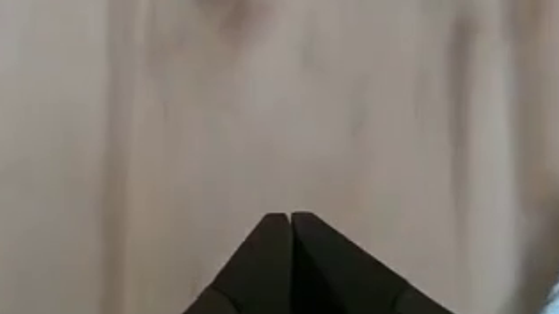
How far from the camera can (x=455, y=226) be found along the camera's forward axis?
0.432 feet

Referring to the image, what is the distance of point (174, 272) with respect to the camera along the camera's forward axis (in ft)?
0.440

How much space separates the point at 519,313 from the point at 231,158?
7.2cm

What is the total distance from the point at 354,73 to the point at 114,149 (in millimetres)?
60

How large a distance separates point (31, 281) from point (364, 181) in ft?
0.271

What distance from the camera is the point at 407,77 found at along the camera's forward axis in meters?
0.135

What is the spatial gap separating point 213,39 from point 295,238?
6.5 cm

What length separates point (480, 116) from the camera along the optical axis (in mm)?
134

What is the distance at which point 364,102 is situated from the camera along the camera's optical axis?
5.33 inches

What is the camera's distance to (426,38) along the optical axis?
136 millimetres

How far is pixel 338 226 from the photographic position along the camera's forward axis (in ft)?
0.437

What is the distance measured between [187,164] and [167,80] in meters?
0.021

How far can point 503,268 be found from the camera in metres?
0.130

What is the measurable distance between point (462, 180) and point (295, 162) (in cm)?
3.8

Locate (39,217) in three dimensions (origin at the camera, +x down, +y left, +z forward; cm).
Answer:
(1.5, 5.8, 13.7)

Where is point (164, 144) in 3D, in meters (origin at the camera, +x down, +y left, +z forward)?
(-0.003, 0.028, 0.137)

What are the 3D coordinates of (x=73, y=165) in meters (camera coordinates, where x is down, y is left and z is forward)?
(0.002, 0.050, 0.138)

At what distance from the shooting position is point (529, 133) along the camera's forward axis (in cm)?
13.3
